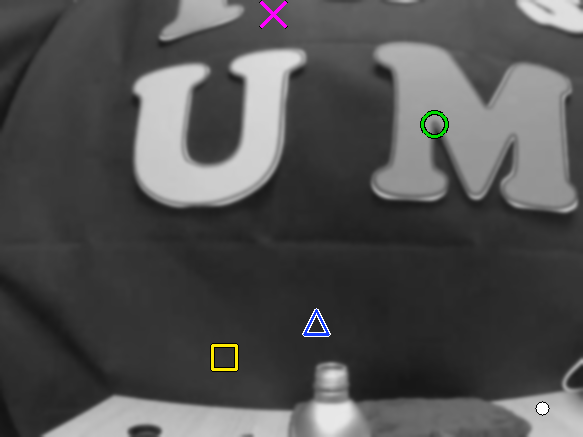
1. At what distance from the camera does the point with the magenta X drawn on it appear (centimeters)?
Its depth is about 58.9cm.
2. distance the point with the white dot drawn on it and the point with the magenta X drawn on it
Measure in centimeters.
Close to 90.5cm.
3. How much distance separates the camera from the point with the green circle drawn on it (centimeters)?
Roughly 53.8cm.
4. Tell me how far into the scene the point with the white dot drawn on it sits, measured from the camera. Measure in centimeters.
It's 41.2cm away.
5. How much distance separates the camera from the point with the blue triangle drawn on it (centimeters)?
Approximately 52.9cm.
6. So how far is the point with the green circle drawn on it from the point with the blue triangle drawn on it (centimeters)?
39.7cm
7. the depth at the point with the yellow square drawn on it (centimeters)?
Roughly 53.9cm.
